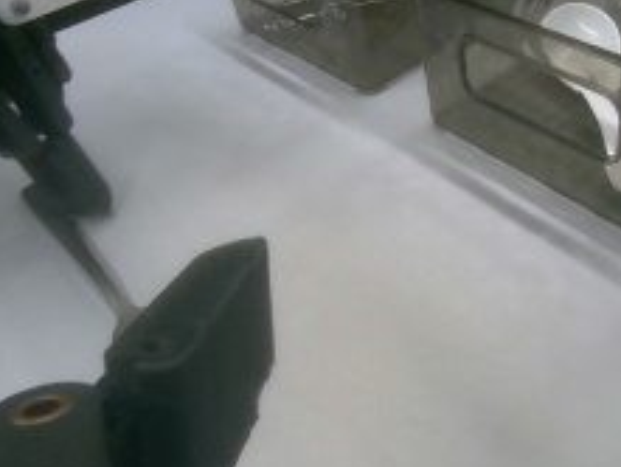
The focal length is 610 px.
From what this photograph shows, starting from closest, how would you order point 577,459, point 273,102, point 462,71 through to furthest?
point 577,459
point 462,71
point 273,102

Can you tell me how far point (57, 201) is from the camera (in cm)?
31.8

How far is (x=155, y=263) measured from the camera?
292mm

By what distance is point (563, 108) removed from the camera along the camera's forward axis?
10.63 inches

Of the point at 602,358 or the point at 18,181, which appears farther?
the point at 18,181

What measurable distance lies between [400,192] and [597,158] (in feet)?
0.304

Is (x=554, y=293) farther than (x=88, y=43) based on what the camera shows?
No

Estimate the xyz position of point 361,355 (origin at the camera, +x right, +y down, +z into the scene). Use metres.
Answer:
(0.019, 0.046, 0.227)

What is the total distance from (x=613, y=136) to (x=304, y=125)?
164mm

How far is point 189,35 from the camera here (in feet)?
1.492

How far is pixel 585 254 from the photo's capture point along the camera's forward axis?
231 millimetres

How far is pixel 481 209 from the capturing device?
26.3 centimetres

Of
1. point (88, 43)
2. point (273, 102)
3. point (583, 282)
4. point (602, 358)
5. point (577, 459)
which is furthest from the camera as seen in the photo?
point (88, 43)

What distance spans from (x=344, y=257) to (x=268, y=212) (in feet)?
0.169

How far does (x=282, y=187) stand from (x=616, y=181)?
0.157m

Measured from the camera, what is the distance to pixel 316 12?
342 mm

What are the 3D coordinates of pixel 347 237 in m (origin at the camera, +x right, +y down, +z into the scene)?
(0.017, 0.002, 0.272)

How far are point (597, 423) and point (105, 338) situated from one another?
0.195 metres

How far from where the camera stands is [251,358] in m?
0.090

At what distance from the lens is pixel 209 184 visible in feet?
1.063

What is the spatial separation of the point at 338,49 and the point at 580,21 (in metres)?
0.132

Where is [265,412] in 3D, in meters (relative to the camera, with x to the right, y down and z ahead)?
(-0.015, 0.064, 0.221)

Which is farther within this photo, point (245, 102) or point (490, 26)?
point (245, 102)
